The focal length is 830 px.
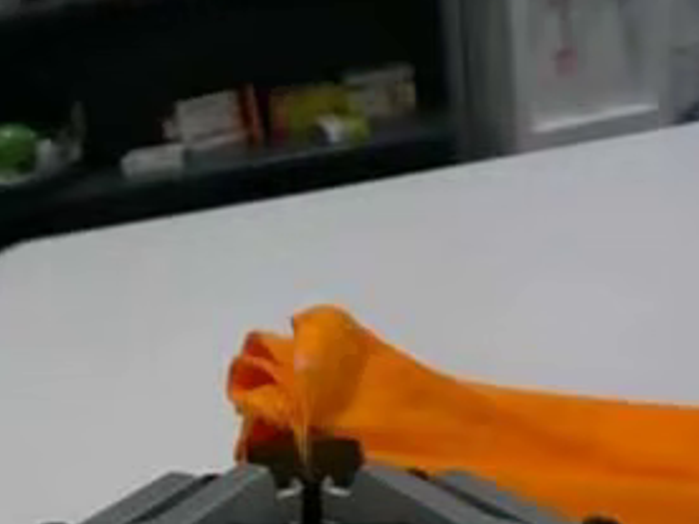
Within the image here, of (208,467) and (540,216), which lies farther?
(540,216)

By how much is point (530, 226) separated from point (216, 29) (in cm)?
143.9

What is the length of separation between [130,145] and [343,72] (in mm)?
525

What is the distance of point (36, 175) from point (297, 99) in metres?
0.582

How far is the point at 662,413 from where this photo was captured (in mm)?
342

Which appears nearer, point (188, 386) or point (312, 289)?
point (188, 386)

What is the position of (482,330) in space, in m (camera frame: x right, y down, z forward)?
(0.068, 0.035, 0.445)

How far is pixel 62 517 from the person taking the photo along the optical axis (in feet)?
1.177

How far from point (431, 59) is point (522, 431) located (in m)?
1.650

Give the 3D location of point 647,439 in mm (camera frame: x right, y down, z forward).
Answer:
(113, 68, 333)

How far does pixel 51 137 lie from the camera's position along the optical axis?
180.8 centimetres

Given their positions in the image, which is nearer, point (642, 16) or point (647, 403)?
point (647, 403)

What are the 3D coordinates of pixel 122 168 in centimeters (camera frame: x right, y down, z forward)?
(-48.7, -20.0, 173.7)

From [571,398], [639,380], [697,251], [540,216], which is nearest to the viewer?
[571,398]

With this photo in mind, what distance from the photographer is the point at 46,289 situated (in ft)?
1.815

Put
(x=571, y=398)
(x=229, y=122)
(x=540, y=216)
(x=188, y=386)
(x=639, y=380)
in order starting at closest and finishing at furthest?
(x=571, y=398)
(x=639, y=380)
(x=188, y=386)
(x=540, y=216)
(x=229, y=122)

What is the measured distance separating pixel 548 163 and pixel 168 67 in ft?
4.599

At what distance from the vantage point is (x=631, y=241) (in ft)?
1.656

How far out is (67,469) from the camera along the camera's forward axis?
0.386 meters

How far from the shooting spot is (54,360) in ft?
1.552

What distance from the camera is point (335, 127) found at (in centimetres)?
171.0

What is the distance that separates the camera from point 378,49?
1886mm

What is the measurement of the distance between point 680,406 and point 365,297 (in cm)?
18.1
